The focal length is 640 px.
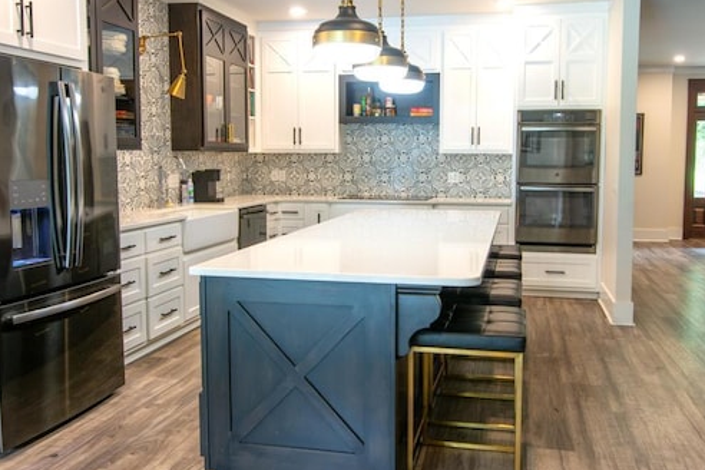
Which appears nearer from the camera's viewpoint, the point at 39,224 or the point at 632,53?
the point at 39,224

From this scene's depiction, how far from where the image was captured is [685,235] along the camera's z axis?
31.9 feet

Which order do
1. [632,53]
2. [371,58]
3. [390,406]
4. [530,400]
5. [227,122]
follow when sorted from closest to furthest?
[390,406]
[371,58]
[530,400]
[632,53]
[227,122]

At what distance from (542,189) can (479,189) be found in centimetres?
83

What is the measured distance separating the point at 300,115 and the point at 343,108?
429 millimetres

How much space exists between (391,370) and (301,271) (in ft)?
1.59

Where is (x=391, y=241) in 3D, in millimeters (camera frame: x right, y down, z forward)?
(190, 30, 3074)

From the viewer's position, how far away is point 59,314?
10.1ft

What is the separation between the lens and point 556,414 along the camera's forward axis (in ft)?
10.6

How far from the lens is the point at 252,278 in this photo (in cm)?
244

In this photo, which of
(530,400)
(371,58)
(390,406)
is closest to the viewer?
(390,406)

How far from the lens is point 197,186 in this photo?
5.48 meters

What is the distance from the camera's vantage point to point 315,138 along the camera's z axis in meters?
6.33

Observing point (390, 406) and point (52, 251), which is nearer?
point (390, 406)

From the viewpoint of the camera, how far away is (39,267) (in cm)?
297

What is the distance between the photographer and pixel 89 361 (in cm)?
333

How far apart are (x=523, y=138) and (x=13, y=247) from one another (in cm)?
413

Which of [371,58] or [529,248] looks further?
[529,248]

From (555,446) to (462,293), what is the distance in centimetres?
80

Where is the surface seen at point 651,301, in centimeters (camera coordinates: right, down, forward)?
(269, 60, 567)

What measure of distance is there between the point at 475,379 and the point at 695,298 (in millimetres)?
3334

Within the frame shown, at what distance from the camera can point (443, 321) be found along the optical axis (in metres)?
2.60

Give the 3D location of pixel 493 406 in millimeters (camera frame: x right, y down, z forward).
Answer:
(739, 893, 3361)
